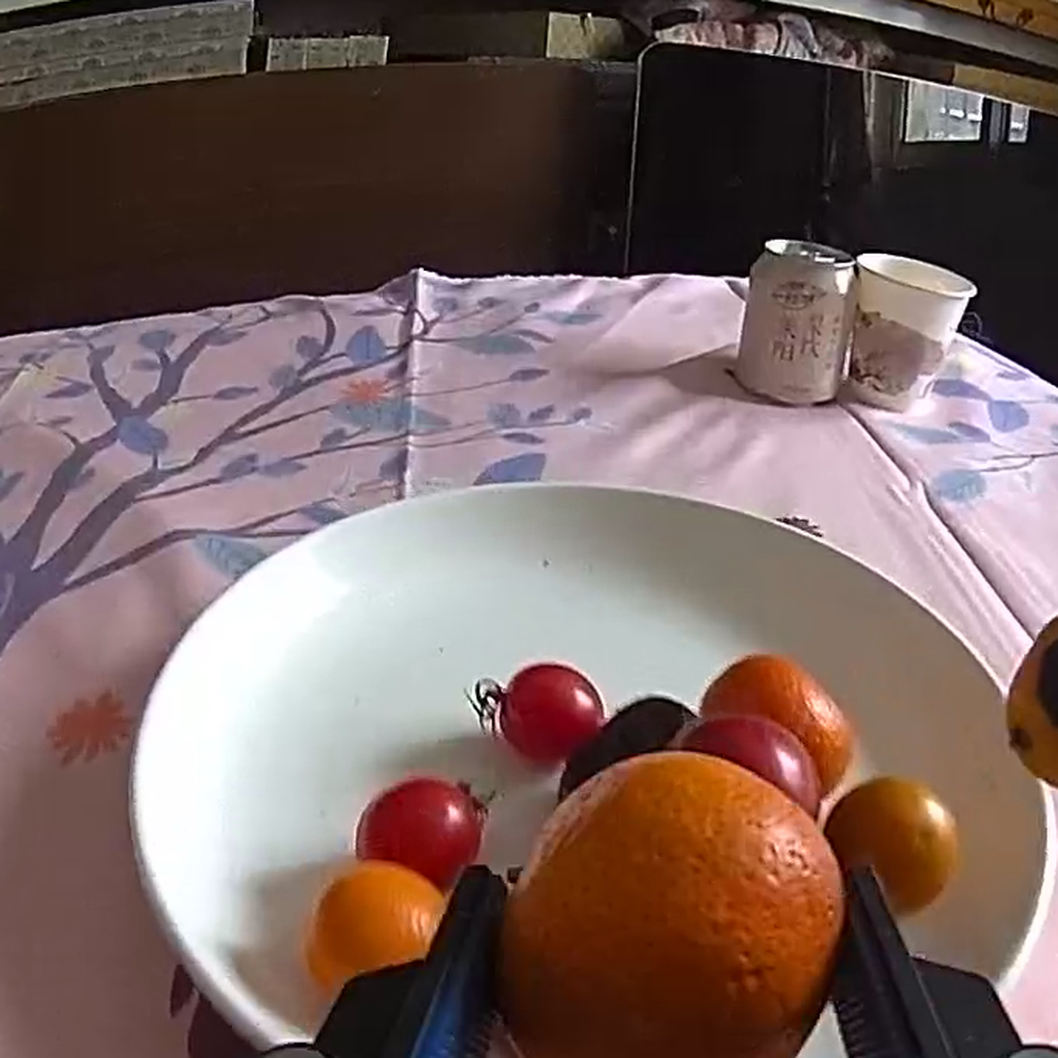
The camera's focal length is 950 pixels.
distance from the paper cup at (x=905, y=307) to the drink can at (x=794, y=348)?
=> 0.072 m.
i wonder if the drink can at (x=794, y=348) is wider than 0.1 m
(yes/no)
=> No.
Which lies at the greater depth: the drink can at (x=794, y=348) or the white plate?
=> The drink can.
